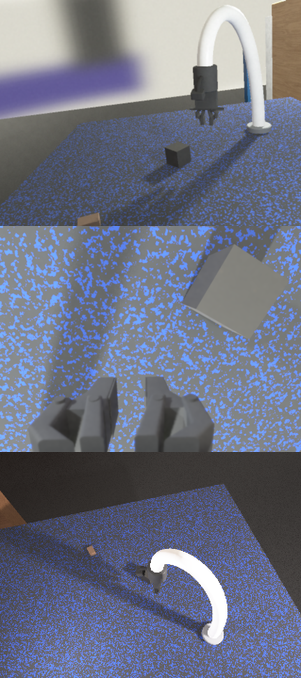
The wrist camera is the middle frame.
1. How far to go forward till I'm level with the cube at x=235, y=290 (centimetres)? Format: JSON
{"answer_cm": 6.1}
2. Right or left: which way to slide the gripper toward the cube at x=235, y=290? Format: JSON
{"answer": "right"}
